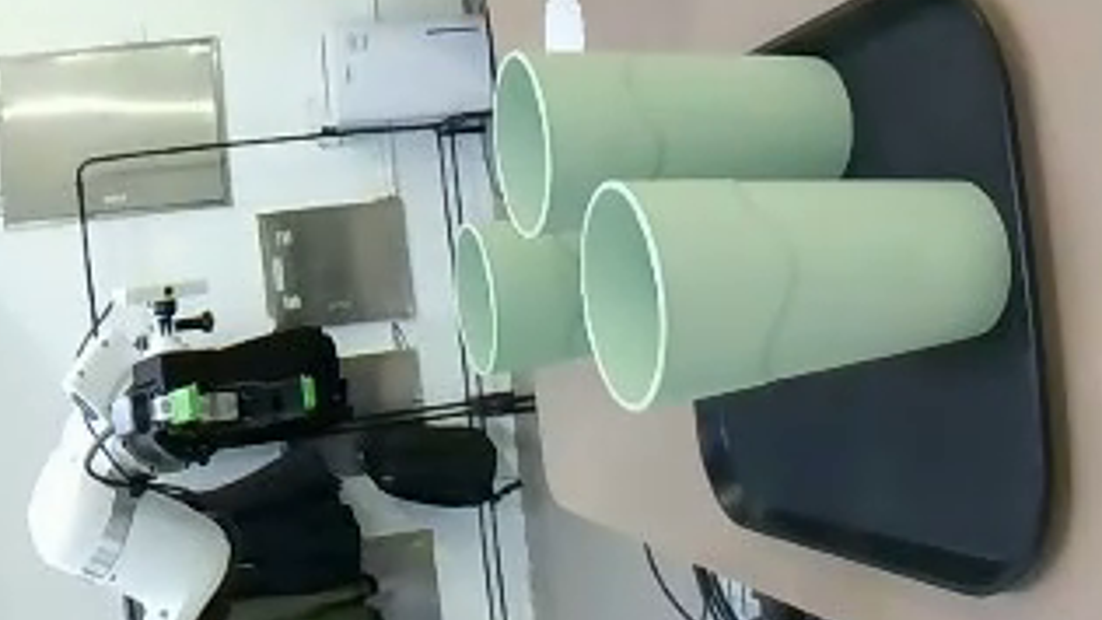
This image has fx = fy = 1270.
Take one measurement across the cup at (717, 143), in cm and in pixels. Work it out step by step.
Real size ≈ 17.3 cm
Opposite edges: (495, 143), (851, 143)
Size in pixels = 851 − 495 = 356 px
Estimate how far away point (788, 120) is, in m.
0.56
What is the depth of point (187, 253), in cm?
419.1
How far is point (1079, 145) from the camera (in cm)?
42.2
